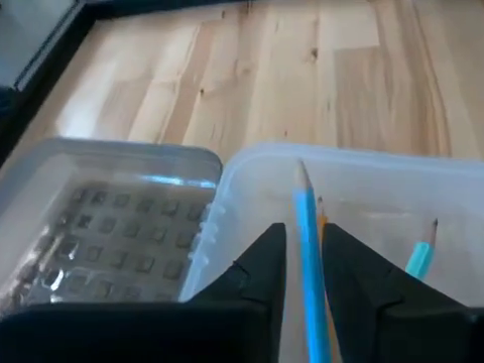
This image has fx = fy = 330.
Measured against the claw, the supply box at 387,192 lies right.
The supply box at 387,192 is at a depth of seventeen centimetres.
